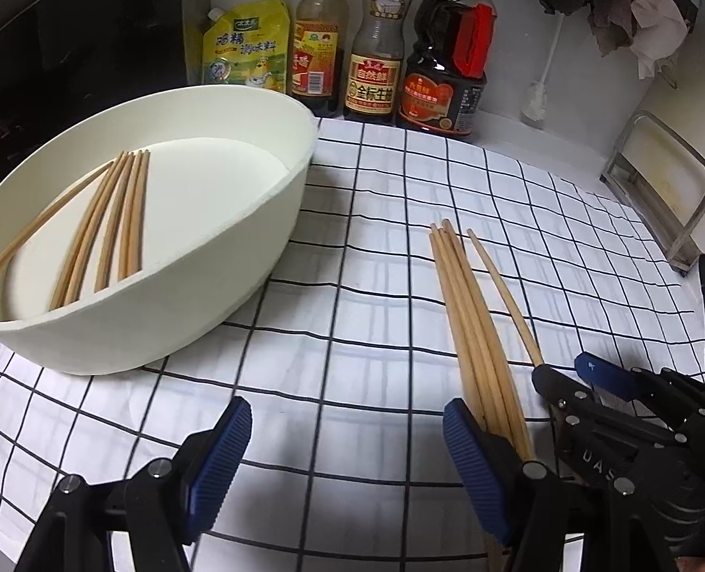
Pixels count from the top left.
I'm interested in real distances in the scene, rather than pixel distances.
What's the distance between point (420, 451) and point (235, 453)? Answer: 9.9 centimetres
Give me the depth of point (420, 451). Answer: 15.3 centimetres
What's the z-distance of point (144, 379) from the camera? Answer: 15.9 centimetres
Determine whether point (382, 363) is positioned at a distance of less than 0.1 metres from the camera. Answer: no
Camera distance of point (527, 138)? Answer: 44.2 centimetres
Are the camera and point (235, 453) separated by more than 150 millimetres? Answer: no
